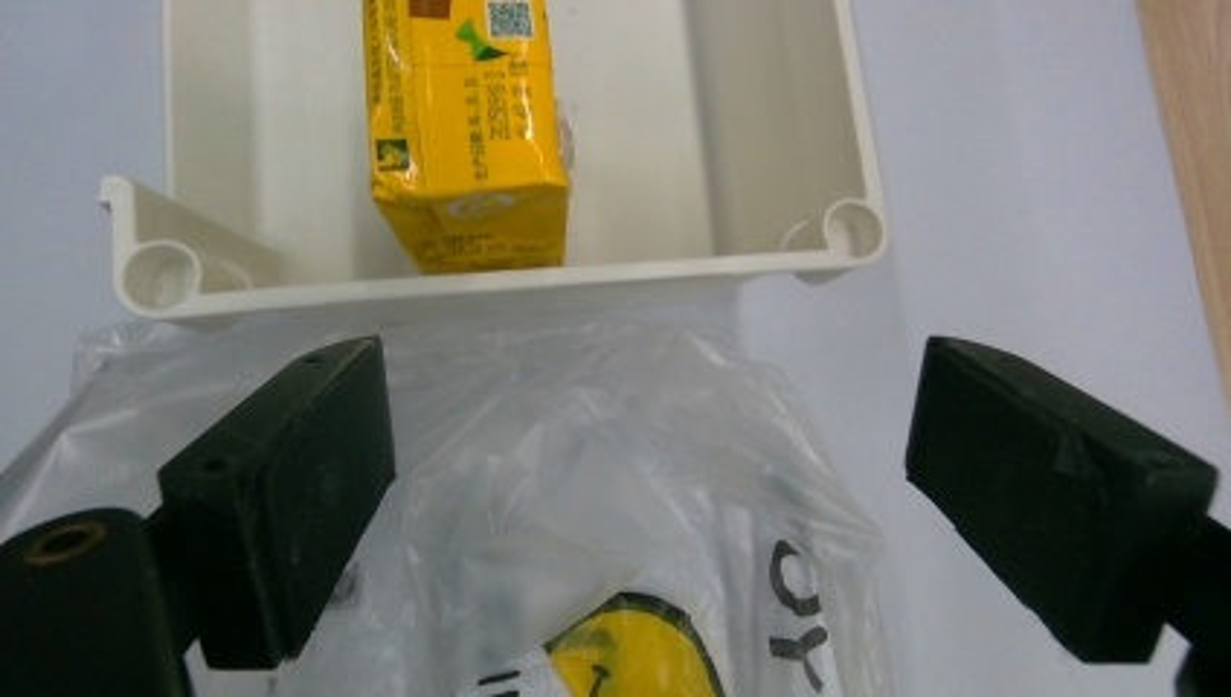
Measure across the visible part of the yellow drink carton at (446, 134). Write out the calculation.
Real size ~ 3.7 cm
Edge pixels: (369, 138), (554, 129)
Size in the image = sqrt((554 - 369)**2 + (138 - 129)**2) = 185 px
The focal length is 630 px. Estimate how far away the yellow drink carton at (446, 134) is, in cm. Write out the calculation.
Distance = focal length * real size / size in the image = 630 * 3.7 / 185 = 12.6 cm
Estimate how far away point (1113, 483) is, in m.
0.063
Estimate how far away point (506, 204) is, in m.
0.136
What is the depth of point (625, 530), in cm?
22.2
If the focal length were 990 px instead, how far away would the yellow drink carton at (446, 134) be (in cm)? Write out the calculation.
Distance = focal length * real size / size in the image = 990 * 3.7 / 185 = 19.8 cm
